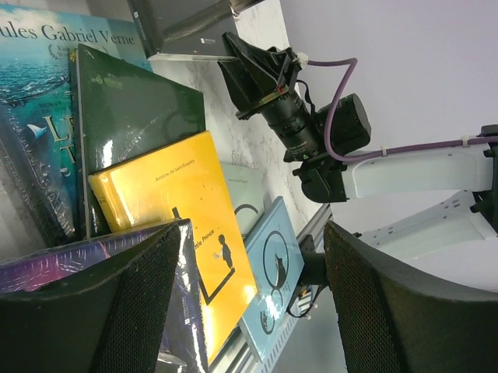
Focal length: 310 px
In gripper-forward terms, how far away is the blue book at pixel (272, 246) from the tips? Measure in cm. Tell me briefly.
Roughly 15.4 cm ahead of the tips.
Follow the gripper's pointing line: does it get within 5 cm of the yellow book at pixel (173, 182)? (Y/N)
N
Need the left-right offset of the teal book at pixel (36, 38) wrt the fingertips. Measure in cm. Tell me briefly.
Estimate: 15.5 cm to the left.
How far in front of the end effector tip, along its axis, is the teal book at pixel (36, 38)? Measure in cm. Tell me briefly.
The teal book at pixel (36, 38): 14.2 cm.
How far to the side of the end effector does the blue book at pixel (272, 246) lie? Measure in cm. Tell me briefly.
Probably 3.2 cm to the right.
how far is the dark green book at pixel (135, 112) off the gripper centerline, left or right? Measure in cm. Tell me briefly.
10.2 cm to the left.
